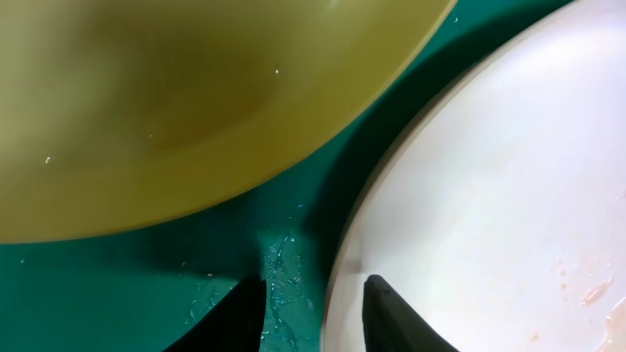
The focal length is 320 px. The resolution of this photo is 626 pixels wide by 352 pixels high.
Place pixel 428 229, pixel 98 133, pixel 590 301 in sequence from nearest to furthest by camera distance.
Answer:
1. pixel 98 133
2. pixel 428 229
3. pixel 590 301

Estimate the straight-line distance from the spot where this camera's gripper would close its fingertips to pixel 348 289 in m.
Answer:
0.012

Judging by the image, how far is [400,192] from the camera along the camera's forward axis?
9.5 cm

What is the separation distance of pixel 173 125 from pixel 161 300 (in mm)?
55

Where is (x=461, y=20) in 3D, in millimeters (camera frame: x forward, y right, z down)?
(85, 40, -42)

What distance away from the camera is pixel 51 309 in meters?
0.091

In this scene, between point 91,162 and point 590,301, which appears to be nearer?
point 91,162

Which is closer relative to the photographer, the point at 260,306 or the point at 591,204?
the point at 260,306

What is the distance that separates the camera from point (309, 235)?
0.099 meters

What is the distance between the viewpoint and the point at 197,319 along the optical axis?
0.329 ft

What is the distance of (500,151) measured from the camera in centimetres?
9.7

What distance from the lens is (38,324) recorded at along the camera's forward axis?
92 mm

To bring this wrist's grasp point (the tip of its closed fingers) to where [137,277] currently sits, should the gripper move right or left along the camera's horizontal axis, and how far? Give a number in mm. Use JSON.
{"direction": "left", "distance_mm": 51}

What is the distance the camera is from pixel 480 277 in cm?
11.1

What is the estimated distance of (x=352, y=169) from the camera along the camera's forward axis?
9.3cm

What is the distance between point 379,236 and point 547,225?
0.064m

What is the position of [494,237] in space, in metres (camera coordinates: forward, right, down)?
(0.107, 0.061, 0.020)

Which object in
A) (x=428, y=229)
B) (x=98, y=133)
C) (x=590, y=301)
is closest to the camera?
(x=98, y=133)

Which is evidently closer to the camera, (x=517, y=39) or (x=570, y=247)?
(x=517, y=39)

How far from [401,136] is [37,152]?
92mm

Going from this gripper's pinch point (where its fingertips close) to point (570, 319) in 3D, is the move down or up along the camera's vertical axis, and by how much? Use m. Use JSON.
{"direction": "down", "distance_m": 0.024}

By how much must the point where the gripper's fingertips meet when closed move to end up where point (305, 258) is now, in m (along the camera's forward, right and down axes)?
(0.006, -0.002, -0.008)

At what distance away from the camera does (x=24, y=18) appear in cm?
6.8

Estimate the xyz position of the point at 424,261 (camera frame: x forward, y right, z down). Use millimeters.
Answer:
(103, 36, 27)

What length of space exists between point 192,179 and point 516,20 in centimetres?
9.8

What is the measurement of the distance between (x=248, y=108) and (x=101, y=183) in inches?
1.57

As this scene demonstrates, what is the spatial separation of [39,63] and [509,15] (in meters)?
0.119
